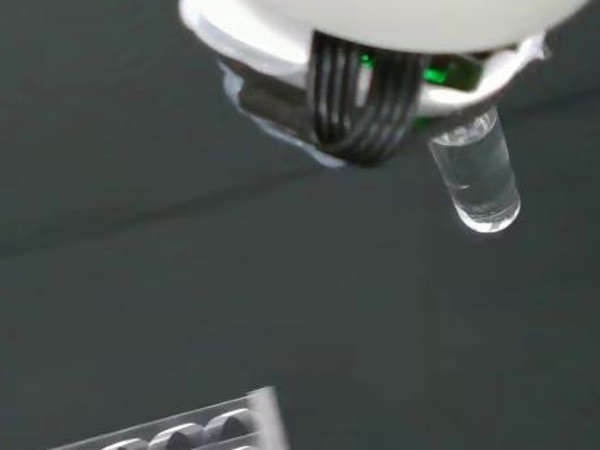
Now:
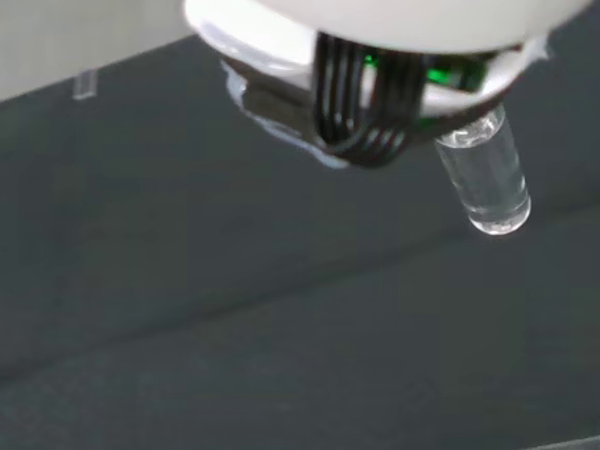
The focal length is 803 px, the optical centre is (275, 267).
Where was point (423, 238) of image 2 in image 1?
out of view
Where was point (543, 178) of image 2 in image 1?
[83, 195]
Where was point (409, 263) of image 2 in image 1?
out of view
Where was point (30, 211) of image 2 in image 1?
out of view
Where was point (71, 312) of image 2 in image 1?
out of view
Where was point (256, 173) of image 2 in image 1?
out of view
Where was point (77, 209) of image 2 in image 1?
out of view
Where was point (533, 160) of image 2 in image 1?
[77, 177]
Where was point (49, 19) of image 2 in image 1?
out of view
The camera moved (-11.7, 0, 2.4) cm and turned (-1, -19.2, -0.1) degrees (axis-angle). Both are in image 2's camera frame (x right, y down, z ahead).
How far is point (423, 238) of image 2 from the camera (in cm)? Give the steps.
Match in image 1: out of view, so can't triangulate
Depth by eye ≈ 51.9 cm
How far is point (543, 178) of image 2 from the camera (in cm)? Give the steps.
Match in image 1: (83, 195)
Lens distortion: small
Without the rotation = (83, 195) rotated by (1, 19.2, 0.1) degrees = (356, 182)
Shift in x = 356 − 543 = -187 px
Pixels from centre = 356 − 275 = 81 px
Depth = (focal length × move right − pixels from centre × move ahead) ÷ shift = (803 × (-11.7) − 81 × 2.4) ÷ (-187) = (-9395.1 − 194.4) ÷ (-187) = -9589.5 ÷ (-187) = 51.3 cm
